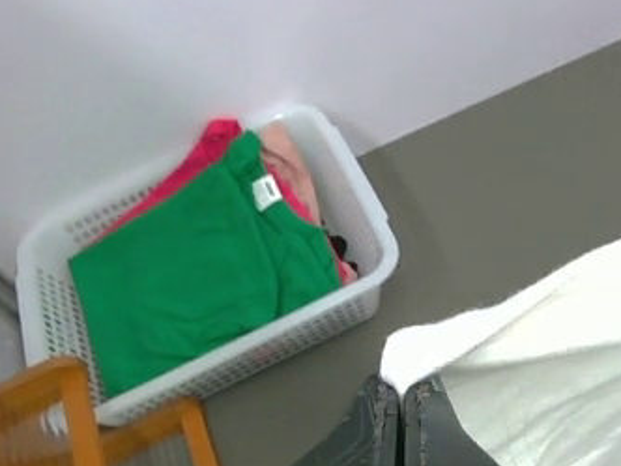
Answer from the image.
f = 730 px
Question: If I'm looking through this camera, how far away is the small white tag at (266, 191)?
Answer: About 29.9 inches from the camera.

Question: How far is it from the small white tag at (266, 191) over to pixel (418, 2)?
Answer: About 9.8 inches apart.

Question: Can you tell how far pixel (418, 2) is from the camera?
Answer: Close to 30.0 inches.

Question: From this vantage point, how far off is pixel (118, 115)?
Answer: Roughly 29.8 inches.

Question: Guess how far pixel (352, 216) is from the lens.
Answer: Approximately 28.7 inches.

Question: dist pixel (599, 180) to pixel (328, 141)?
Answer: About 11.4 inches apart.

